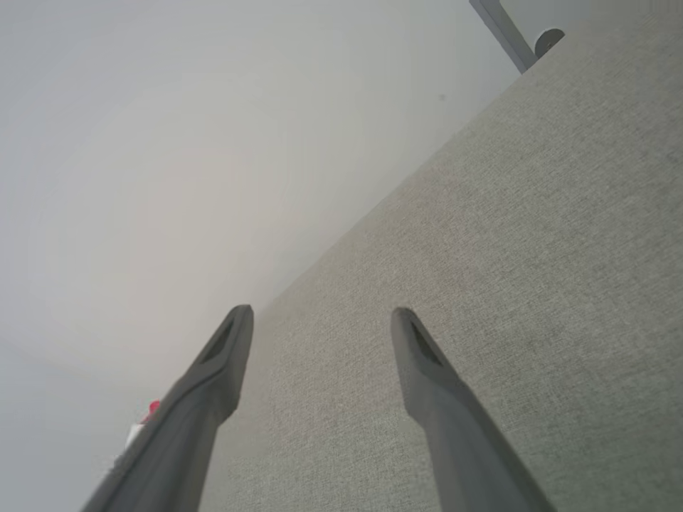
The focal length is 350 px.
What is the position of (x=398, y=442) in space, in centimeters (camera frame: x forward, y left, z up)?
(19.8, -3.1, -10.4)

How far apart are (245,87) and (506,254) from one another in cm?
46.1

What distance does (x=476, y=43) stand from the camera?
0.495m

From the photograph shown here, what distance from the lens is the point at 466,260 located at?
0.231 metres

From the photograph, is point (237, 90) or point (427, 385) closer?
point (427, 385)

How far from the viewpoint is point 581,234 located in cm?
18.2

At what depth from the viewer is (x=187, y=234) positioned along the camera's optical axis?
0.652 m

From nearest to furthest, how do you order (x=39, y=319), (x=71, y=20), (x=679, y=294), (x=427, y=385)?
(x=427, y=385) < (x=679, y=294) < (x=71, y=20) < (x=39, y=319)

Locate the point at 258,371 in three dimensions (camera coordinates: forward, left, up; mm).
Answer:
(371, 89, -124)

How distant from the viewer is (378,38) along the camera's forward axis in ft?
1.598

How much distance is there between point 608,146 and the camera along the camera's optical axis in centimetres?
19.9

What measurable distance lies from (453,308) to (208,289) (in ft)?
2.025

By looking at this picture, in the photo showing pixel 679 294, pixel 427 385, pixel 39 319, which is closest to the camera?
pixel 427 385

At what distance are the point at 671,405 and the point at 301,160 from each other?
541 mm

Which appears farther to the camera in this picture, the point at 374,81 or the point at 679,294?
the point at 374,81

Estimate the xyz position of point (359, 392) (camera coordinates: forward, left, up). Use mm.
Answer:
(239, -12, -93)

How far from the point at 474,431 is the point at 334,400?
20.4 cm

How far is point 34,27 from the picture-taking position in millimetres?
431

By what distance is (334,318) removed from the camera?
312 mm

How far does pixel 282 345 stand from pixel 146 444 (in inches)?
12.07

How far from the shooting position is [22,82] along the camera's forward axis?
1.534ft

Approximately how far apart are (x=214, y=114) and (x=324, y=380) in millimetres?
449

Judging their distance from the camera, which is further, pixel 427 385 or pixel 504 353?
pixel 504 353
